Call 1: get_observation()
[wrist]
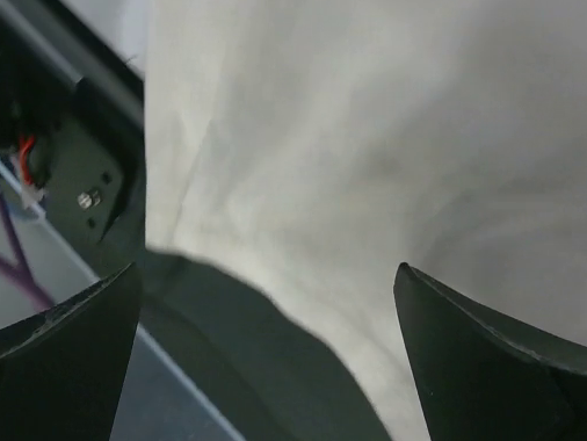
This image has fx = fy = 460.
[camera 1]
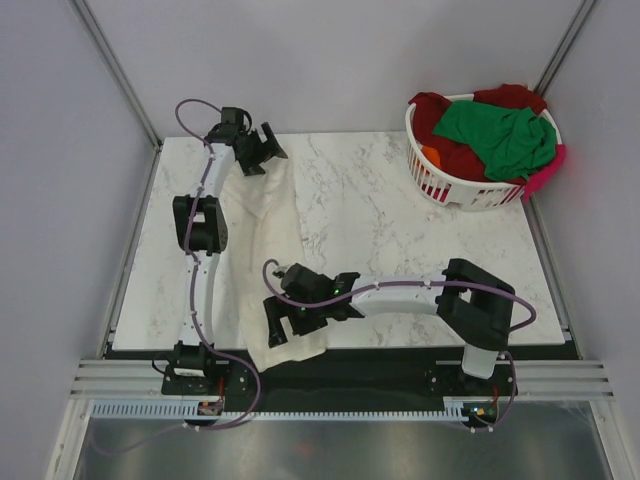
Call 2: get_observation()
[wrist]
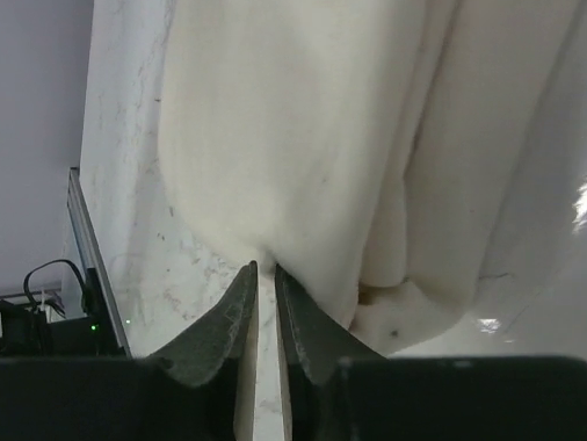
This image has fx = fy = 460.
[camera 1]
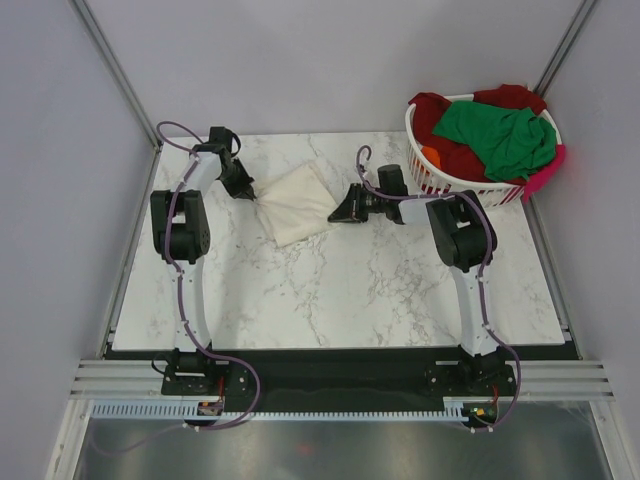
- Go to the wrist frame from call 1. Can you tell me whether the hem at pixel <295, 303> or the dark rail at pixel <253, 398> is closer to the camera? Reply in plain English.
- Of the hem at pixel <295, 303> and the dark rail at pixel <253, 398>, the shallower in depth is the hem.
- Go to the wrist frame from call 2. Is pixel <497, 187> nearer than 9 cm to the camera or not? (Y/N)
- N
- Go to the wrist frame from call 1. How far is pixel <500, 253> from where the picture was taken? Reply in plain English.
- The distance from the camera to pixel <500, 253> is 15.0 cm.
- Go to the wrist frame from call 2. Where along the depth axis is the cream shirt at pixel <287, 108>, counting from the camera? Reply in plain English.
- The scene depth at the cream shirt at pixel <287, 108> is 14.9 cm.
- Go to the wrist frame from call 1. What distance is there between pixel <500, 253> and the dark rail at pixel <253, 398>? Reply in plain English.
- The straight-line distance between pixel <500, 253> and the dark rail at pixel <253, 398> is 16.7 cm.
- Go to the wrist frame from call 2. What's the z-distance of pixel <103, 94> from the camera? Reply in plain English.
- Looking through the camera, pixel <103, 94> is about 52.5 cm away.
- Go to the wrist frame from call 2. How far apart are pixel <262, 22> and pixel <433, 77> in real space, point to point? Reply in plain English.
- Measured point to point, pixel <262, 22> and pixel <433, 77> are 6.7 cm apart.
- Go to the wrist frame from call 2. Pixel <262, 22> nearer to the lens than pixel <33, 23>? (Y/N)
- Y
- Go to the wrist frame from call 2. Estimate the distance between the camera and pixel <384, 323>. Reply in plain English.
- Relative to the camera, pixel <384, 323> sits at a depth of 14.1 cm.
